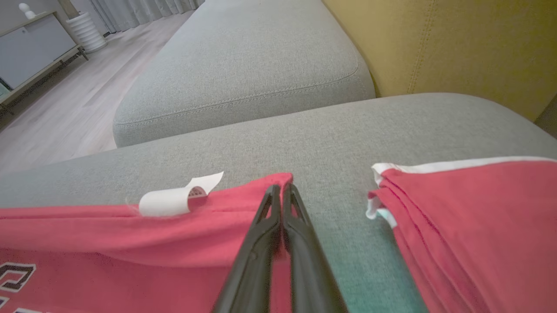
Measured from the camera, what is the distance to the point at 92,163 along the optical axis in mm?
278

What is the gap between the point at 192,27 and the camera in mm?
656

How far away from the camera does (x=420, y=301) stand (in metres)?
0.12

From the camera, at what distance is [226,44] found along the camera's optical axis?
0.49m

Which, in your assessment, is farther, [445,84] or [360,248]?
[445,84]

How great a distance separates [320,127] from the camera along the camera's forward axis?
0.24 m

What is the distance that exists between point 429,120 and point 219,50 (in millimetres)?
443

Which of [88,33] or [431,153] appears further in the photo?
[88,33]

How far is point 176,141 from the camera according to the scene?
0.28m

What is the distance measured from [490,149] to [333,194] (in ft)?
0.48

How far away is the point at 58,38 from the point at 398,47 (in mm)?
3061

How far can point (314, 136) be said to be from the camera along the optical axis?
0.23 metres

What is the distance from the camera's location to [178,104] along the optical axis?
0.40 m

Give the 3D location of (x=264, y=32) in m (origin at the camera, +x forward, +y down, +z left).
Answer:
(0.494, -0.329, 0.034)

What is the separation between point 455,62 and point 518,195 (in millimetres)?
282

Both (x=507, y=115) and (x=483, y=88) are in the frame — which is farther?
(x=483, y=88)

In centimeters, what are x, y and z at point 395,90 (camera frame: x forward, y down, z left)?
(37.7, -14.9, -20.8)
